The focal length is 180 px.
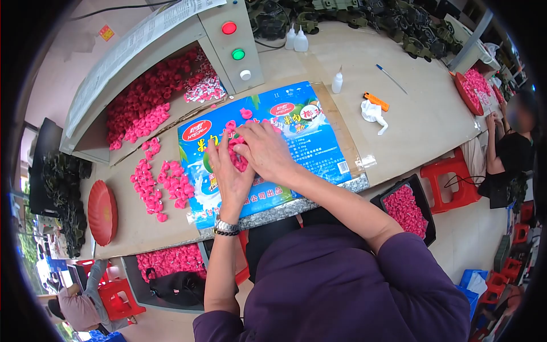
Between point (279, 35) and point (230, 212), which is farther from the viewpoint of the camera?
point (279, 35)

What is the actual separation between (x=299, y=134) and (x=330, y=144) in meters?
0.079

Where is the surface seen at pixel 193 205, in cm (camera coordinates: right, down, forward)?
(-21.4, 6.5, 39.7)

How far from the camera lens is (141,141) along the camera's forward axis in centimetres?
41.9

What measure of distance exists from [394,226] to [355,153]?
0.198 metres

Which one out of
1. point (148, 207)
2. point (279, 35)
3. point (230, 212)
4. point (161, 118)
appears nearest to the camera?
point (230, 212)

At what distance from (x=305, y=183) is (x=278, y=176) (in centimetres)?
4.9

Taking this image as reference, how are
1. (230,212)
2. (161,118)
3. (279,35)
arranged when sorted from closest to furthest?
(230,212) → (161,118) → (279,35)

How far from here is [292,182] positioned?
31.0cm

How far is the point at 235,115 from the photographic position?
43.1cm

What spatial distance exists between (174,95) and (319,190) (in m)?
0.529

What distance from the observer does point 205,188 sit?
15.91 inches

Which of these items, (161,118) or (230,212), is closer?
(230,212)

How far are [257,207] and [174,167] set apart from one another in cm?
24.3

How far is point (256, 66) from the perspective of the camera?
1.214ft

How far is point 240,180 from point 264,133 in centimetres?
10.3

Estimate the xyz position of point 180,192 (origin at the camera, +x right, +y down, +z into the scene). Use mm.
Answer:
(-249, 32, 388)

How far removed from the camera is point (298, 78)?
44.5 cm

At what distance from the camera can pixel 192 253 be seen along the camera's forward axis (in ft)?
1.803

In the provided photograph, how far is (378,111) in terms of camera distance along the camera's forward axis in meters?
0.390

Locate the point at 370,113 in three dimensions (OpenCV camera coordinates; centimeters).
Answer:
(23.6, -17.2, 38.7)

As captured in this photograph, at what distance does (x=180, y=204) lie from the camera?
37.9 cm
